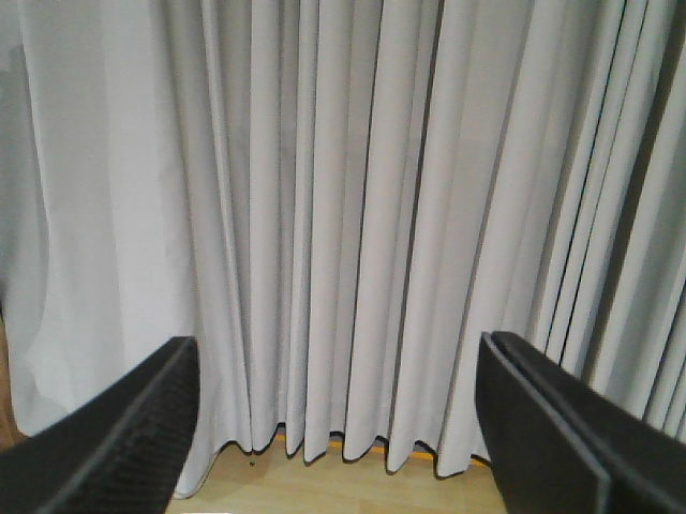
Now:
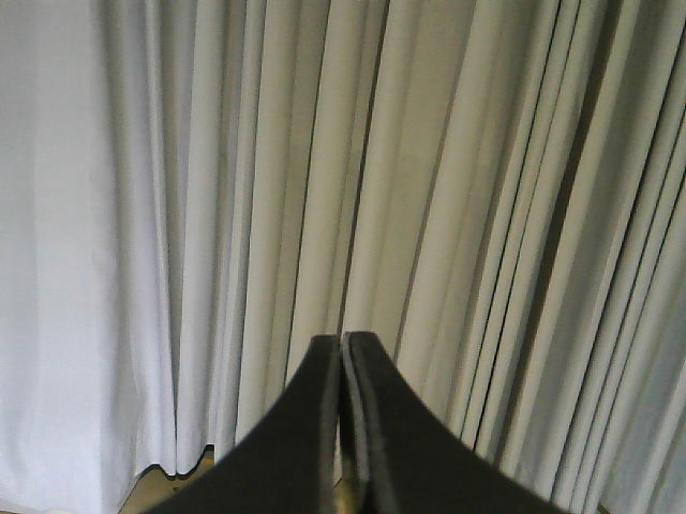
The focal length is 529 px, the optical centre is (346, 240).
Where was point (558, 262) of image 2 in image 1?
[633, 246]
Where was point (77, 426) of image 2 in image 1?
hidden
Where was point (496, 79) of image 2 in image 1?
[563, 57]
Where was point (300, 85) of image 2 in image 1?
[356, 75]
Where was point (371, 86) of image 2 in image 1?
[429, 72]
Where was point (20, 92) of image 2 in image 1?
[92, 101]
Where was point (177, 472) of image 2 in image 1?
[253, 448]
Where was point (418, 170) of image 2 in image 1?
[480, 155]
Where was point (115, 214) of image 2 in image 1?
[184, 212]
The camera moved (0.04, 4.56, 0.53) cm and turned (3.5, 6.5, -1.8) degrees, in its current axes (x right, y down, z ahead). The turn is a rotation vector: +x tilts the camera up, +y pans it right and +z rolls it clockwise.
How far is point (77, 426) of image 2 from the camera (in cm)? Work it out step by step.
Same point in image 1: hidden, so can't triangulate
Depth ≈ 109.5 cm
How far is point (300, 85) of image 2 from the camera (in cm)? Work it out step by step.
Same point in image 1: (356, 75)
Lens distortion: small
With the camera's turn undone = (356, 75) rotated by (-3.5, -6.5, 1.8) degrees = (301, 109)
Parallax in y = 109 − 85 = 24 px
Pixels from centre = 109 − 240 = -131 px
Depth = (focal length × move down − pixels from centre × move ahead) ÷ parallax = (529 × 4.56 − (-131) × 0.53) ÷ 24 = (2412.24 − (-69.43)) ÷ 24 = 2481.67 ÷ 24 = 103.4 cm
